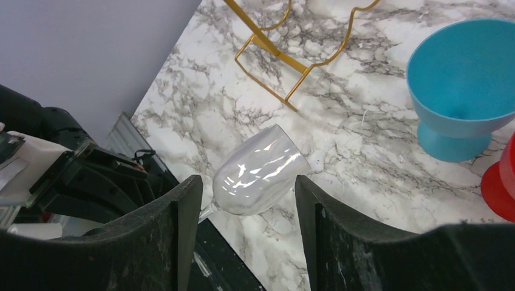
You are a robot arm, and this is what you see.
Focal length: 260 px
Turn the image a quarter turn anticlockwise: which of the red cup located at <503, 167> or the blue cup located at <460, 72> is then nearer the right-hand edge?
=> the red cup
If detections are sorted by top-left-origin y in descending order, which comes first, the red cup located at <503, 167> or the blue cup located at <460, 72>?
=> the red cup
